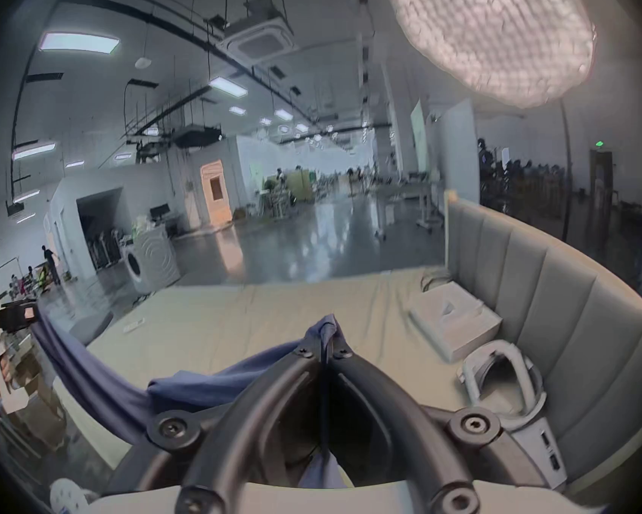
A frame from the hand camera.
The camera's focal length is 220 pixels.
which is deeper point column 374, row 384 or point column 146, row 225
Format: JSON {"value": "point column 146, row 225"}
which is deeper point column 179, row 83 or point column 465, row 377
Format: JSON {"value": "point column 179, row 83"}
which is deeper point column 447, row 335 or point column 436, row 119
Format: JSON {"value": "point column 436, row 119"}
